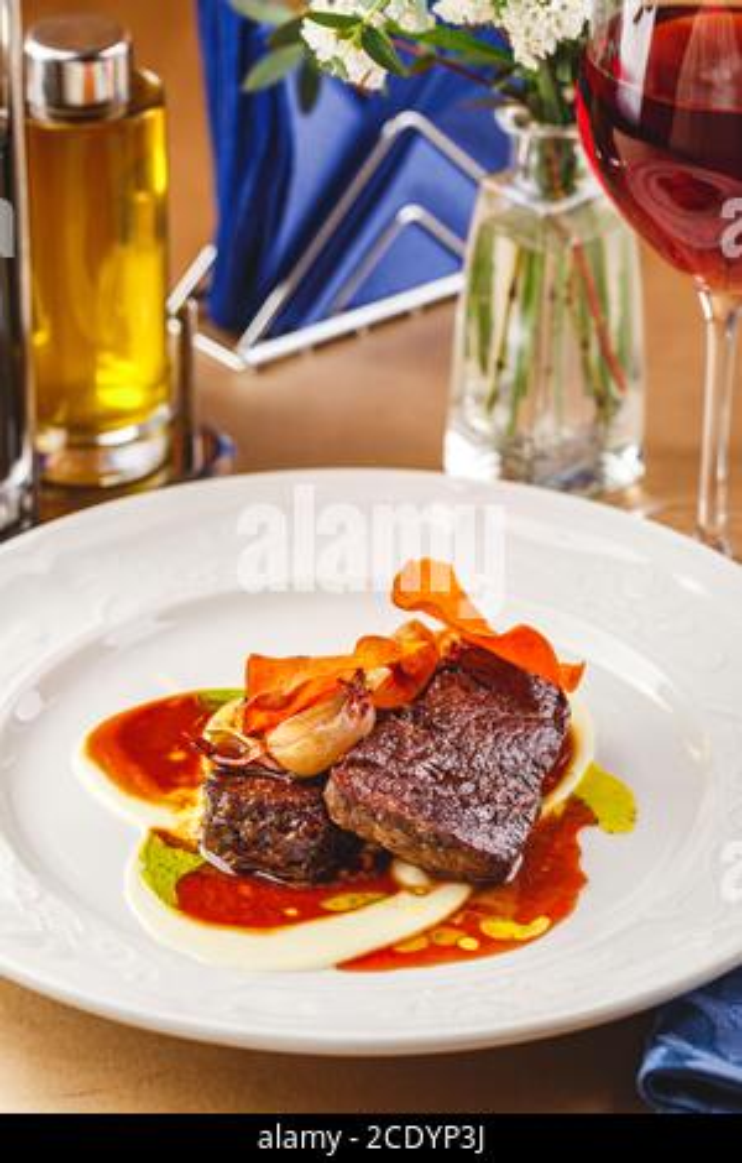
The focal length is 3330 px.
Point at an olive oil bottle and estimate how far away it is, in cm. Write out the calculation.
Pixel: (95, 253)
Edges: (90, 16), (105, 481)
Size in pixels = √((105 - 90)² + (481 - 16)²) = 465 px
Real size ≈ 18.3 cm
Distance from the camera = focal length × real size / size in pixels = 3330 × 18.3 / 465 = 131.1 cm
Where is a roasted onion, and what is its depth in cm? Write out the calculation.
Pixel: (322, 731)
Edges: (278, 760), (369, 699)
Size in pixels = √((369 - 278)² + (760 - 699)²) = 110 px
Real size ≈ 3.6 cm
Distance from the camera = focal length × real size / size in pixels = 3330 × 3.6 / 110 = 109.0 cm
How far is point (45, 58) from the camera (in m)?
1.28
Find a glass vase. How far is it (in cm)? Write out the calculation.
Pixel: (550, 327)
Edges: (540, 124), (550, 486)
Size in pixels = √((550 - 540)² + (486 - 124)²) = 362 px
Real size ≈ 14.5 cm
Distance from the camera = focal length × real size / size in pixels = 3330 × 14.5 / 362 = 133.4 cm
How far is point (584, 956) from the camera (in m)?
1.03
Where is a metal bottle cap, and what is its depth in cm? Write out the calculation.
Pixel: (77, 68)
Edges: (28, 95), (129, 40)
Size in pixels = √((129 - 28)² + (95 - 40)²) = 115 px
Real size ≈ 4.4 cm
Distance from the camera = focal length × real size / size in pixels = 3330 × 4.4 / 115 = 127.4 cm
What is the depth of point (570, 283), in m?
1.32
